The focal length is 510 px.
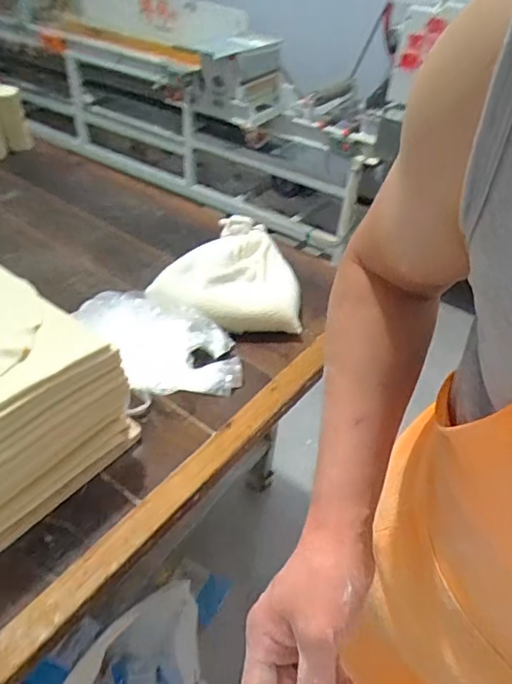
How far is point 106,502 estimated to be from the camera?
24.77 inches

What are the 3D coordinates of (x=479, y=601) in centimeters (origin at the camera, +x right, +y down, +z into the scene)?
(17.1, 19.8, 39.3)

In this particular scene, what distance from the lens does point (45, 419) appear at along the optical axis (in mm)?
571

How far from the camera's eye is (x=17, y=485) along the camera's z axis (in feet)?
1.896

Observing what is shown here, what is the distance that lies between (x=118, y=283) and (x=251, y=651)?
29.24 inches

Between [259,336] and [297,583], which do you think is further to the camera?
[259,336]

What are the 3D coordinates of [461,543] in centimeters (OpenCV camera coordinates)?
(15.9, 15.6, 39.6)

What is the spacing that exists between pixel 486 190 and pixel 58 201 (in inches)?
46.37

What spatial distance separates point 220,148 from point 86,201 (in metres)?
1.299

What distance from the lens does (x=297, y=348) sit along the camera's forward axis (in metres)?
0.858

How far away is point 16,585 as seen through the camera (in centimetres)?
56.7

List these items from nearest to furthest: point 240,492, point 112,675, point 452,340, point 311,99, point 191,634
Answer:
point 452,340 < point 191,634 < point 112,675 < point 240,492 < point 311,99

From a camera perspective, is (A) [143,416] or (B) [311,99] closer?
(A) [143,416]

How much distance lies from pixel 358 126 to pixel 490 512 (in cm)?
211.8

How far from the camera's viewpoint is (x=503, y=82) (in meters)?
0.201

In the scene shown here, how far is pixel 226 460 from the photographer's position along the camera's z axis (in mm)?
687

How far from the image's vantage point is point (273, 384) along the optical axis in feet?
2.607

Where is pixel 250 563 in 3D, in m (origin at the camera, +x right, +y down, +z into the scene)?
(-0.017, 0.634, 1.472)

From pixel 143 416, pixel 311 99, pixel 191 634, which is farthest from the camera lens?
pixel 311 99

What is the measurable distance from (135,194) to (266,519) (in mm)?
993

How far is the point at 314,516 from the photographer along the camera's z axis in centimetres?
37.7

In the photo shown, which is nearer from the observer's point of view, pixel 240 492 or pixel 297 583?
pixel 297 583

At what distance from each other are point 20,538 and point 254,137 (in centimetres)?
225.1
